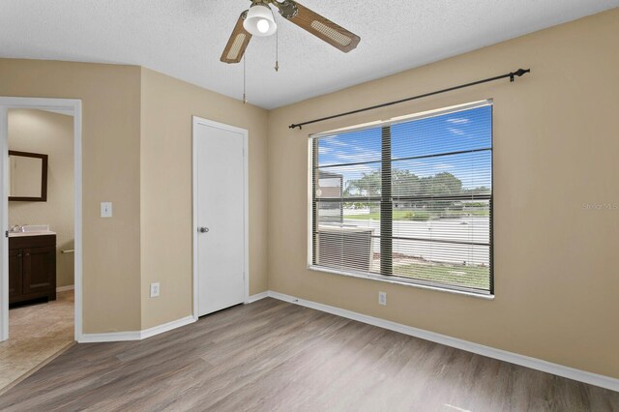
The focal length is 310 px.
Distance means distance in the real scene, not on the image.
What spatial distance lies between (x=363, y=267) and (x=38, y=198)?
440 cm

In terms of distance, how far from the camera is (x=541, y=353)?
7.66 ft

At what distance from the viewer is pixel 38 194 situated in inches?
166

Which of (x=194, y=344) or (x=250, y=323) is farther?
(x=250, y=323)

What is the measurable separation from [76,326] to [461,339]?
135 inches

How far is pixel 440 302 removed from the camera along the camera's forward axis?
9.23 ft

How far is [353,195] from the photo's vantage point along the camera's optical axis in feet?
11.6

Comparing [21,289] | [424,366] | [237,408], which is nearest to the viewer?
[237,408]

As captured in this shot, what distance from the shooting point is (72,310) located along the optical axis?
3658 millimetres

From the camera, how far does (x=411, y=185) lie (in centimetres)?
304

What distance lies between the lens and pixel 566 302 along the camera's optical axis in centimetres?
224

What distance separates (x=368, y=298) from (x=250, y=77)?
2.60 metres

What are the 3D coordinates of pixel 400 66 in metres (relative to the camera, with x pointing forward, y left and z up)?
(2.94, -0.86, 1.32)

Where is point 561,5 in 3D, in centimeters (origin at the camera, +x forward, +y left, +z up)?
(205, -166, 133)

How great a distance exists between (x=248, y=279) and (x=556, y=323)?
122 inches

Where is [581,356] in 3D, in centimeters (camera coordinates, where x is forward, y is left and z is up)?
(218, -191, -106)

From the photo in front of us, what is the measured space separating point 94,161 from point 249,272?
2092 mm

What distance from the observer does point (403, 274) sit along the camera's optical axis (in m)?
3.12

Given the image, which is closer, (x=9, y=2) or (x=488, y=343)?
(x=9, y=2)

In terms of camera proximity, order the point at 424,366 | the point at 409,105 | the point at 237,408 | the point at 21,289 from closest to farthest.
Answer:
the point at 237,408 → the point at 424,366 → the point at 409,105 → the point at 21,289

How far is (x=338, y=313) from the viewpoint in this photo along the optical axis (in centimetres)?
353

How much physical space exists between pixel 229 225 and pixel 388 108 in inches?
88.2

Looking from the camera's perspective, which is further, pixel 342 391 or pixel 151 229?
pixel 151 229
